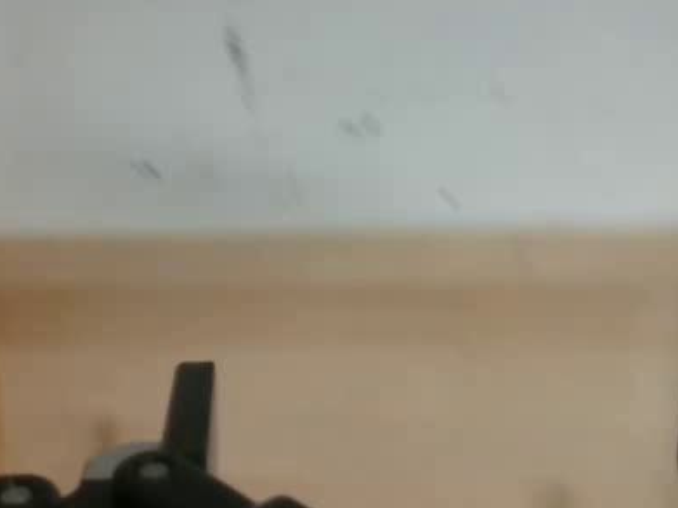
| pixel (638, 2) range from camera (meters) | 0.42 |
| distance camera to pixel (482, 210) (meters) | 0.39 |
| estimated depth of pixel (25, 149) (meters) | 0.39 |
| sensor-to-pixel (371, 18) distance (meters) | 0.41 |
